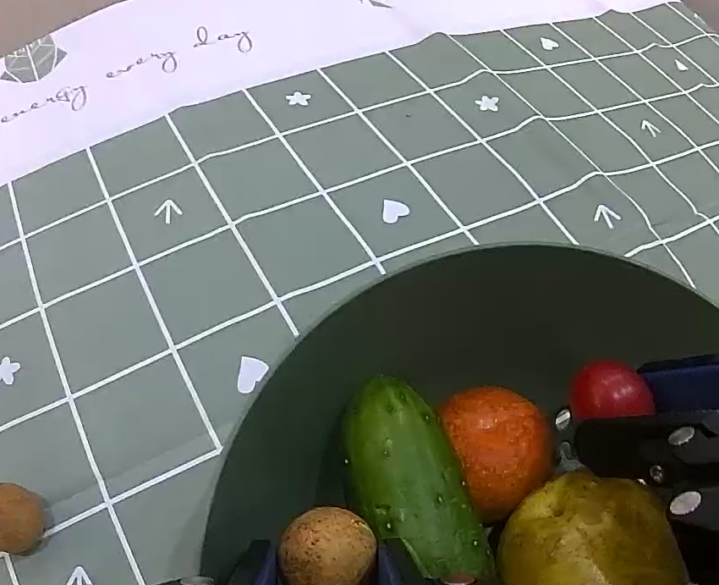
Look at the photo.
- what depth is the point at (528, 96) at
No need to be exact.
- Around 37 centimeters
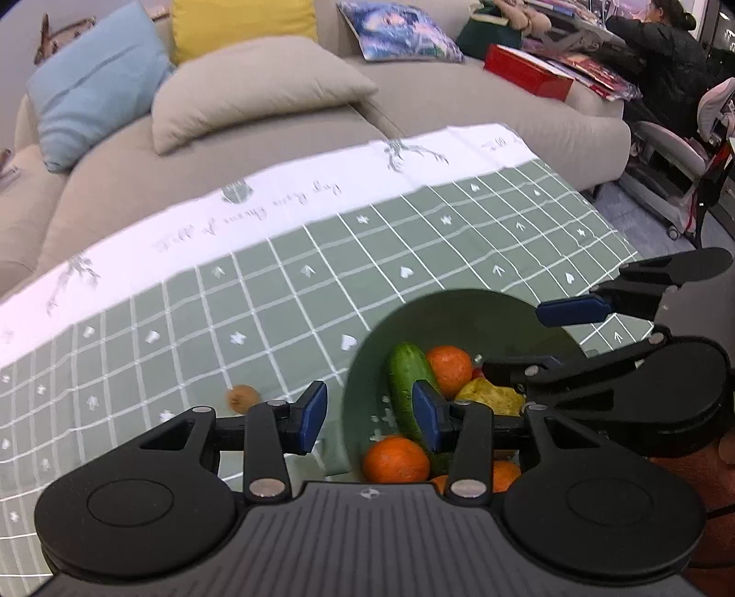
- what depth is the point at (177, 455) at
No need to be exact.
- Around 6 centimeters
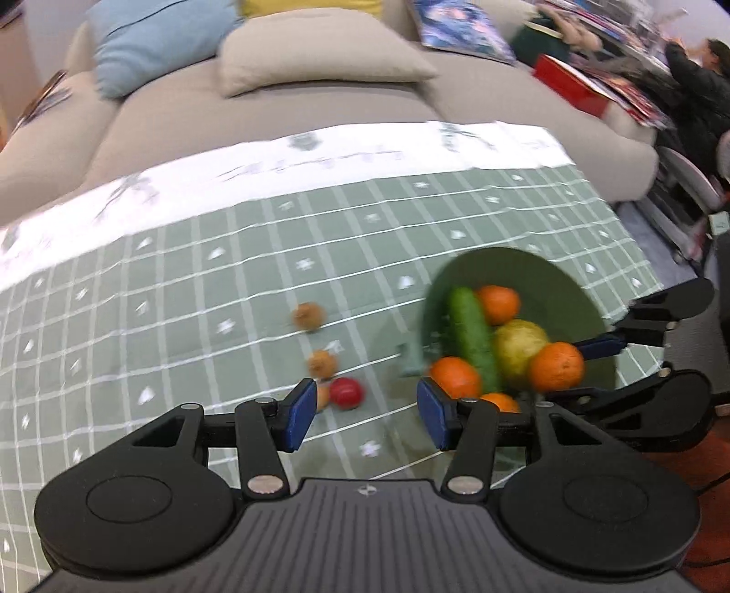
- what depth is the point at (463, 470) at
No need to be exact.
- Around 6 centimeters
